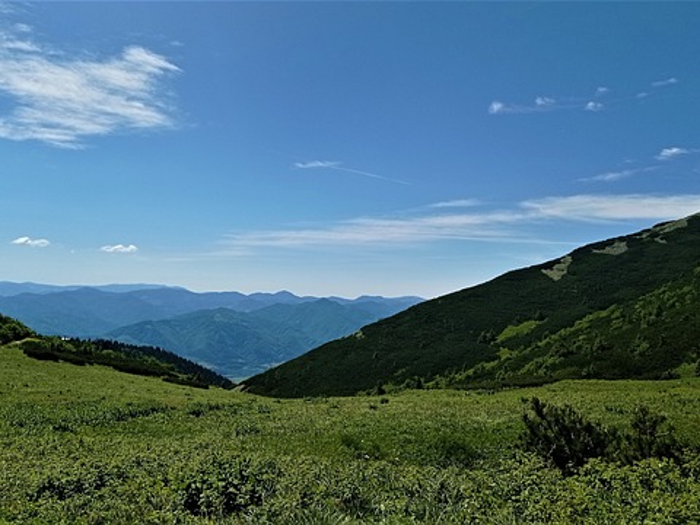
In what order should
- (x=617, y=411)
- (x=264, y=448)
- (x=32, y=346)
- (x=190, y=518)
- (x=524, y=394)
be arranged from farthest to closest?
(x=32, y=346), (x=524, y=394), (x=617, y=411), (x=264, y=448), (x=190, y=518)

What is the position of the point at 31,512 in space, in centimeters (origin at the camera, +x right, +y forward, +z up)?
(-645, 1153, -507)

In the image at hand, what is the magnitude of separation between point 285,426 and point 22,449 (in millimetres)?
12842

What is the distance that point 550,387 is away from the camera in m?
48.5

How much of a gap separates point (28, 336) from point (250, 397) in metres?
33.8

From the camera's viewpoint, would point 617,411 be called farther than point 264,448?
Yes

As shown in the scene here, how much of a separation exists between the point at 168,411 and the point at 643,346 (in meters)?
59.5

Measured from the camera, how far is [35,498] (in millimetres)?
13222

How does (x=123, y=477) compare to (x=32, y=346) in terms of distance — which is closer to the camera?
(x=123, y=477)

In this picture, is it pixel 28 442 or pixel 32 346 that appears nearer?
pixel 28 442

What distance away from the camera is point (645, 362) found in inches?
2568

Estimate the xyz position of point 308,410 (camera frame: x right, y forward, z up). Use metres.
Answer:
(-2.87, 38.97, -10.37)

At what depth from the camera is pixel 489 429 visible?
26839 millimetres

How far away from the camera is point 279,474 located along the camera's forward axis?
15.5 m

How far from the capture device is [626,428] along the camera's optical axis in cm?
2314

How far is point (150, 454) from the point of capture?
19.9m

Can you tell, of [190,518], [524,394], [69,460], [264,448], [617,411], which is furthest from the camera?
[524,394]

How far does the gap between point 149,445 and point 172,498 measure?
37.4ft

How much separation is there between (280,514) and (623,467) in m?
8.99

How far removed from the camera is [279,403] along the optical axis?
48082mm

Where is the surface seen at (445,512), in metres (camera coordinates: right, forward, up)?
(1.94, 11.15, -5.07)

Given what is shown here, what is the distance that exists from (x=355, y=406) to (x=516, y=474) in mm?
28210

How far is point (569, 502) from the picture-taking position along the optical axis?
35.6 ft
